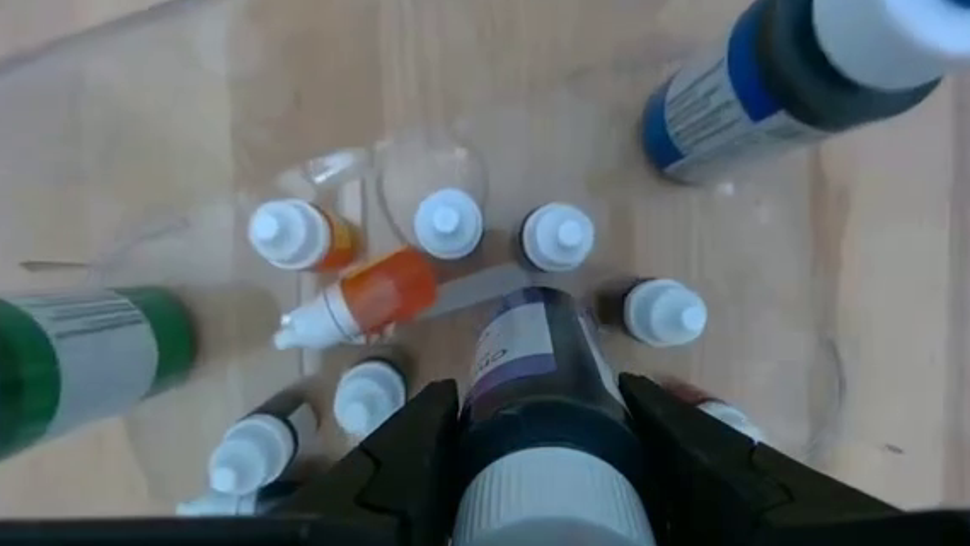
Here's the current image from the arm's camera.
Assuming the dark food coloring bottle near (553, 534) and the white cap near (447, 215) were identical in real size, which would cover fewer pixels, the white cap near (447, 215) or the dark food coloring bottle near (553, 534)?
the white cap
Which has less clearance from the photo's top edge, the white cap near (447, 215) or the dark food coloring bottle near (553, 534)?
the white cap
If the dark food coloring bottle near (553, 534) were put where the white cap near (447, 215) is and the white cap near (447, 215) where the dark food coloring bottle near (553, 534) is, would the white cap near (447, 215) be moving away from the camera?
no
